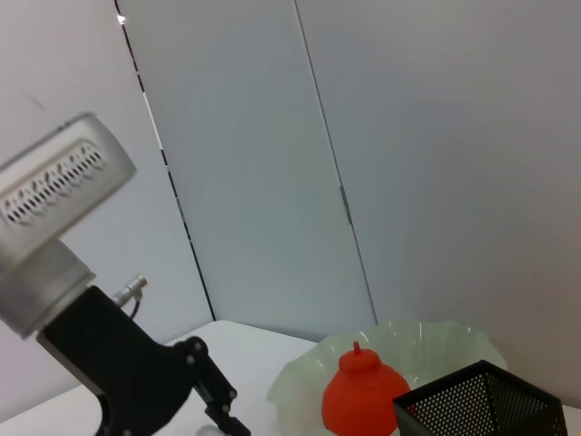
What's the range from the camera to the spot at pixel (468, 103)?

48.4 centimeters.

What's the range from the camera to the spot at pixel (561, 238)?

45.4 centimeters.

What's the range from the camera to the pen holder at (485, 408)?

36.2 centimeters.

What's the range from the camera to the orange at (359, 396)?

48.0 centimeters.

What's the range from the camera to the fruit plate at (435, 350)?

57.0 centimeters.

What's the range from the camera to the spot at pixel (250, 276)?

86.3 centimeters.

